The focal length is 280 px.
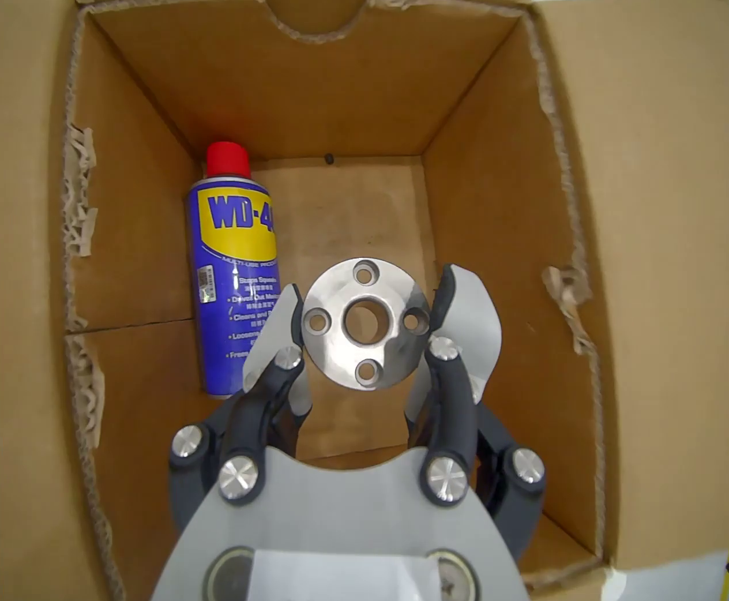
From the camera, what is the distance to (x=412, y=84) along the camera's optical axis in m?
0.176

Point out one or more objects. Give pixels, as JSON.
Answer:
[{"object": "round steel flange", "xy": [365, 364]}]

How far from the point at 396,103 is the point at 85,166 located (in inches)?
7.51

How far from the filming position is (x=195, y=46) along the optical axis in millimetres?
128

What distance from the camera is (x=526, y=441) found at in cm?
18.1

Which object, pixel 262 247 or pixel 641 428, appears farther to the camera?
pixel 262 247

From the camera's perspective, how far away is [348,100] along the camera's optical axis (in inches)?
7.35

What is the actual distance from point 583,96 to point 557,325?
0.117 metres

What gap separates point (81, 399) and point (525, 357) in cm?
22.2

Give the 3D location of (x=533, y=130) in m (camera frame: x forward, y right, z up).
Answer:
(0.141, 0.092, 0.092)

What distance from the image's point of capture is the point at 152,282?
152 millimetres

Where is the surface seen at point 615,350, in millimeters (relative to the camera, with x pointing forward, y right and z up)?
(126, 118, -24)

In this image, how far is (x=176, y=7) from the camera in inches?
4.19

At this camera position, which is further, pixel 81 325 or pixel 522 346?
pixel 522 346

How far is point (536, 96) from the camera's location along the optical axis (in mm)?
136

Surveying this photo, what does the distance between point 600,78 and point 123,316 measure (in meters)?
0.265

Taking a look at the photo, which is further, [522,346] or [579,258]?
[522,346]

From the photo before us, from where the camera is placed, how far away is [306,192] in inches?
10.08
